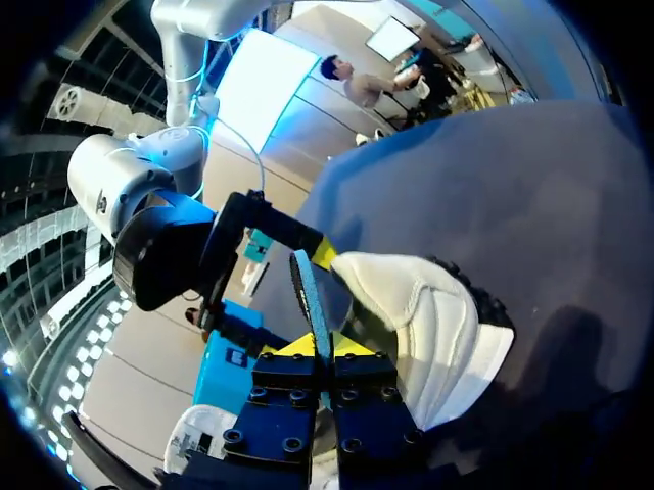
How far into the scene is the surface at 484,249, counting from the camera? 15.0 centimeters
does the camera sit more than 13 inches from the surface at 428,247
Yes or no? No
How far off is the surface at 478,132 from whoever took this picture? 19.8 centimeters
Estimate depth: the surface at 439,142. 26.8 centimeters
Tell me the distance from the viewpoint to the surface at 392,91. 133.7 centimeters
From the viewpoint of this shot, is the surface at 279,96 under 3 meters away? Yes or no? Yes
